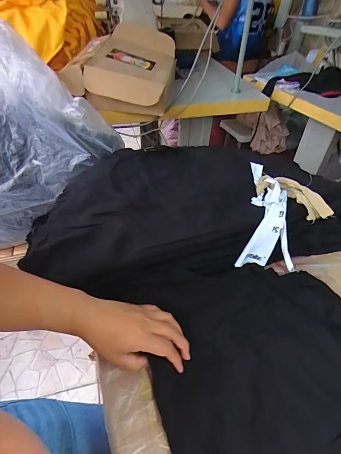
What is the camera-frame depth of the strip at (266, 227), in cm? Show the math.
Edge pixels: (251, 162), (241, 267)
Real size parallel to the image plane ≈ 18.8 cm
Size in pixels = √((251 − 241)² + (267 − 162)²) = 105 px
Focal length ≈ 270 px
Depth = focal length × real size ÷ size in pixels = 270 × 18.8 ÷ 105 = 48.3 cm
